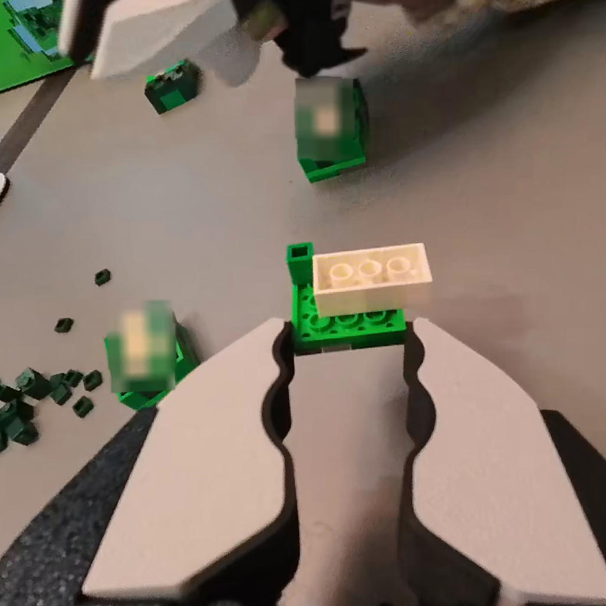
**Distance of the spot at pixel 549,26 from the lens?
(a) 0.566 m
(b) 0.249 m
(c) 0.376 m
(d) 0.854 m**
(b)

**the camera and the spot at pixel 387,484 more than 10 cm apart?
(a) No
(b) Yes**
(b)

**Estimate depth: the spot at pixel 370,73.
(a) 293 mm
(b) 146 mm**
(a)

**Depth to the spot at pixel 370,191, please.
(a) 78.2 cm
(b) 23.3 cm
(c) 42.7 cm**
(b)

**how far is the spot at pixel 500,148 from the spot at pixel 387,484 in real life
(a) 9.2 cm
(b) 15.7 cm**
(b)

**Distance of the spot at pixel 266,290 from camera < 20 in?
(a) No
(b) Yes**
(b)

